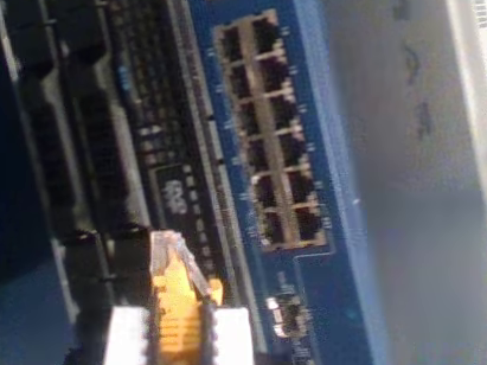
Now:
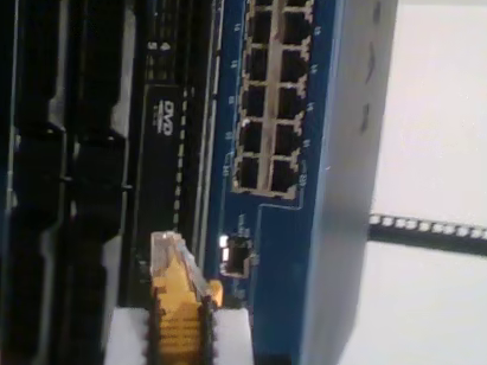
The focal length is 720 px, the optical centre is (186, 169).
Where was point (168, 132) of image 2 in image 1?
[183, 210]
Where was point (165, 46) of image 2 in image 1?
[155, 129]
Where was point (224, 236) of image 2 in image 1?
[270, 298]
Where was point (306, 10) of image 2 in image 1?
[276, 53]
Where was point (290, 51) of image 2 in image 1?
[274, 97]
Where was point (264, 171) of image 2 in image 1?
[288, 222]
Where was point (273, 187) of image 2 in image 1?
[301, 237]
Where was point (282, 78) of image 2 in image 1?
[276, 126]
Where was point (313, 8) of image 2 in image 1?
[284, 49]
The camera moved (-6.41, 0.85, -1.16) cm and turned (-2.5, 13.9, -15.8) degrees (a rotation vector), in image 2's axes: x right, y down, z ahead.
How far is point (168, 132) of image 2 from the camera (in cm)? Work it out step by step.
Same point in image 1: (183, 210)
Lens distortion: small
Without the rotation = (183, 210) rotated by (2.5, -13.9, 15.8) degrees = (0, 153)
Disparity in x = 0 - 168 = -168 px
Pixels from centre = 0 - 186 = -186 px
Depth = (focal length · move right - pixels from centre · move ahead) / disparity = (720 · (-6.41) - (-186) · (-1.16)) / (-168) = (-4615.2 - 215.76) / (-168) = -4830.96 / (-168) = 28.8 cm
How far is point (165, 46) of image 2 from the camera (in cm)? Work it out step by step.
Same point in image 1: (155, 129)
Lens distortion: small
Without the rotation = (155, 129) rotated by (2.5, -13.9, 15.8) degrees = (-6, 64)
Disparity in x = -6 - 165 = -171 px
Pixels from centre = -6 - 186 = -192 px
Depth = (focal length · move right - pixels from centre · move ahead) / disparity = (720 · (-6.41) - (-192) · (-1.16)) / (-171) = (-4615.2 - 222.72) / (-171) = -4837.92 / (-171) = 28.3 cm
